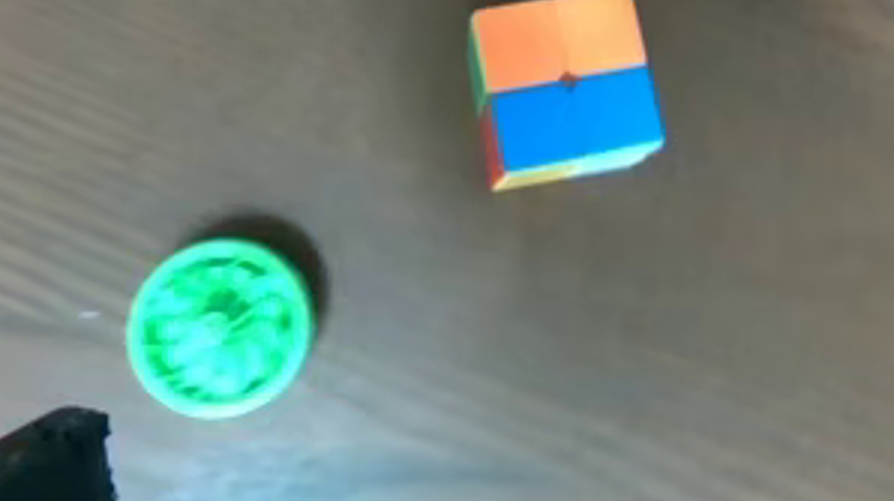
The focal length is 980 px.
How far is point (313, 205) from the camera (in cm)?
31.9
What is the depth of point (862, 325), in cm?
33.9
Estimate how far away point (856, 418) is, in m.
0.33
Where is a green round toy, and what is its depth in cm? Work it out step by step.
Position in the image: (220, 310)
Opposite edges: (127, 330), (313, 330)
Size in the image = 313 - 127 = 186 px
True size ≈ 5.3 cm
Depth = focal length × true size / size in the image = 980 × 5.3 / 186 = 27.9 cm
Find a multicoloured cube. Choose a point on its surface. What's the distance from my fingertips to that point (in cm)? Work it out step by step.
Where the fingertips would meet: pixel (556, 463), depth ≈ 9.5 cm
Multicoloured cube: pixel (562, 76), depth ≈ 28.7 cm
Forward = object depth - fingertip depth = 28.7 - 9.5 = 19.2 cm
Right of the fingertips ≈ 0.0 cm
Down from the fingertips ≈ -4.6 cm
Total distance = √(forward² + right² + down²) = √(19.2² + 0.0² + (-4.6)²) = 19.7 cm
